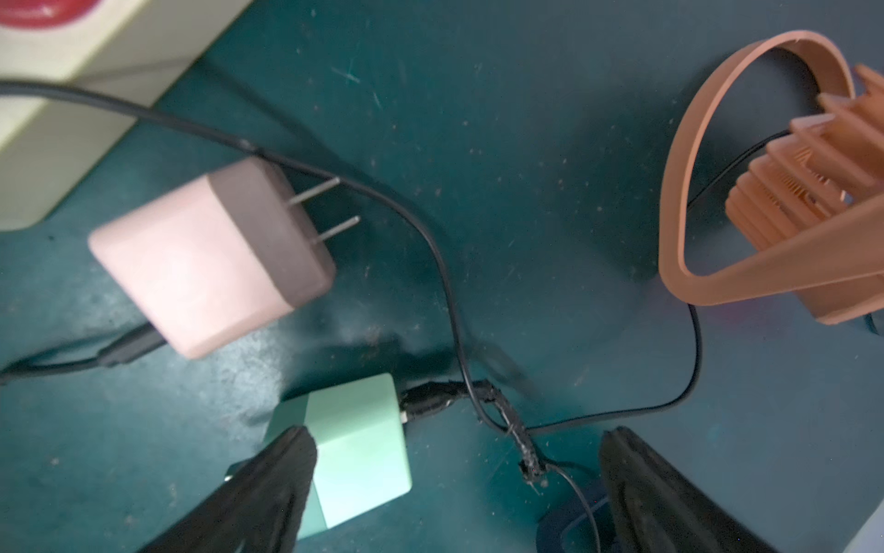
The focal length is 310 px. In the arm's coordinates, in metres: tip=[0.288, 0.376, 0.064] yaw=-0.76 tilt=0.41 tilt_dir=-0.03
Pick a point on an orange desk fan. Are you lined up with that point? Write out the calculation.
Orange desk fan: at (790, 191)
Where the gripper would land: (422, 379)
Offset right in the picture ≈ 0.146 m
Offset up in the picture ≈ 0.074 m
Picture right, in the arm's axes = (cos(yaw), sin(yaw)) = (cos(-0.76), sin(-0.76)) = (0.725, -0.689)
Picture up, in the arm's axes = (-sin(yaw), cos(yaw)) = (0.689, 0.725)
Move = offset right × picture right + offset up × picture up = 0.146 × (0.725, -0.689) + 0.074 × (0.689, 0.725) = (0.157, -0.047) m
New position = tip + move = (0.288, 0.376) + (0.157, -0.047) = (0.445, 0.329) m
Length of the move = √(0.157² + (-0.047)²) = 0.164 m
Lined up (within 0.02 m)? 0.164 ≥ 0.02, so no
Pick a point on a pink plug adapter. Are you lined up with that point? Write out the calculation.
Pink plug adapter: at (211, 259)
Where the gripper would land: (422, 379)
Offset right in the picture ≈ -0.062 m
Offset up in the picture ≈ 0.055 m
Picture right, in the arm's axes = (cos(yaw), sin(yaw)) = (cos(-0.76), sin(-0.76)) = (0.725, -0.689)
Picture up, in the arm's axes = (-sin(yaw), cos(yaw)) = (0.689, 0.725)
Move = offset right × picture right + offset up × picture up = -0.062 × (0.725, -0.689) + 0.055 × (0.689, 0.725) = (-0.007, 0.083) m
New position = tip + move = (0.288, 0.376) + (-0.007, 0.083) = (0.281, 0.459) m
Length of the move = √((-0.007)² + 0.083²) = 0.083 m
Lined up (within 0.02 m)? 0.083 ≥ 0.02, so no
